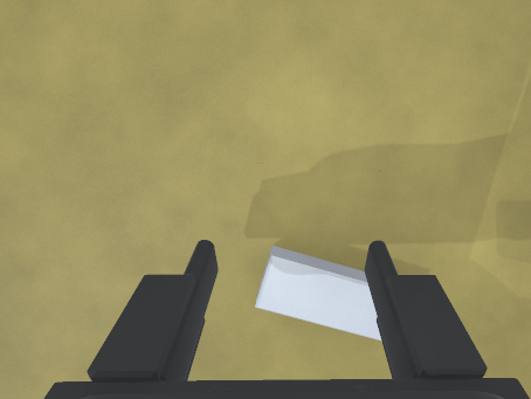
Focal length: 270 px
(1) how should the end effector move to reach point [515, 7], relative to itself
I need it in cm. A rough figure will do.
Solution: Should be 12cm right, 10cm up and 7cm forward.
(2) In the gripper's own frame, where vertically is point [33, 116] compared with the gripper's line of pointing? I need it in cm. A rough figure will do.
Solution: Estimate: 5cm up.
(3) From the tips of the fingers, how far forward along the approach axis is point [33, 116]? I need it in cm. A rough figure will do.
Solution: About 4cm.
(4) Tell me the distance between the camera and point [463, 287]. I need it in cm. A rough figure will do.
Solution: 16cm or so.
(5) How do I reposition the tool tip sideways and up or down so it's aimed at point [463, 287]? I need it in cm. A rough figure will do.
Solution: Move 10cm right and 4cm down to align with point [463, 287].
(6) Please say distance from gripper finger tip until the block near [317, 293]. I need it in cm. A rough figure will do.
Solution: About 3cm from the block near [317, 293].
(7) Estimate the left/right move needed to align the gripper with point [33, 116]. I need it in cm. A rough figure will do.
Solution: Roughly 13cm left.
